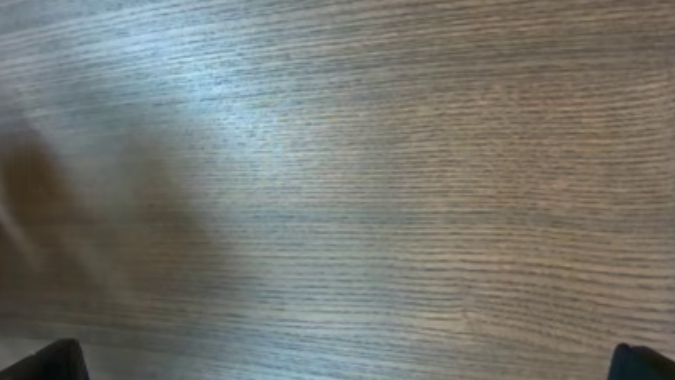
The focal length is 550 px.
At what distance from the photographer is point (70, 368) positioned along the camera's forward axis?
3.59 inches

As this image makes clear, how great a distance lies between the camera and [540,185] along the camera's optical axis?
0.644 ft

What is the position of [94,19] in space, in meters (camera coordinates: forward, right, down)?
(0.260, -0.114, -0.080)

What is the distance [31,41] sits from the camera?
278 millimetres

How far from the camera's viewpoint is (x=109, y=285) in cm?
28.9

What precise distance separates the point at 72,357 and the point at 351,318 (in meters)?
0.156

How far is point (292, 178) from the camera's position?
0.235 m

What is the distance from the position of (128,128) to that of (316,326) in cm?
12.9

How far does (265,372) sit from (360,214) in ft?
0.305

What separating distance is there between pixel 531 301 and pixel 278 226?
0.355 feet

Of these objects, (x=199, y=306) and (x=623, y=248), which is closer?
(x=623, y=248)

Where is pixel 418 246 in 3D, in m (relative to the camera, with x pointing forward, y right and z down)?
(0.219, 0.032, 0.023)

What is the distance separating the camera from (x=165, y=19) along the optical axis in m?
0.244

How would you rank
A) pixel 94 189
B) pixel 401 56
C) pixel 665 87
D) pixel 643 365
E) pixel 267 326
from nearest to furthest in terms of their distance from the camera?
pixel 643 365
pixel 665 87
pixel 401 56
pixel 267 326
pixel 94 189

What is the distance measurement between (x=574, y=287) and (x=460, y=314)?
4.5 cm

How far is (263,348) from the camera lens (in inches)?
10.18

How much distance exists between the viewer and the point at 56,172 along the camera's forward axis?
11.34 inches

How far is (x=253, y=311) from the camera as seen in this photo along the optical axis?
0.257 meters

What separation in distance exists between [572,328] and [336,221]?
0.100 meters

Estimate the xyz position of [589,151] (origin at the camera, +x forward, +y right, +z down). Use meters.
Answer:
(0.187, 0.088, -0.013)

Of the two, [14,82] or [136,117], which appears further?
[14,82]

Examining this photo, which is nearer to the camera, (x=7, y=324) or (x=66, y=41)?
(x=66, y=41)

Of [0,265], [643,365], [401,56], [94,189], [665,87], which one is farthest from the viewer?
[0,265]
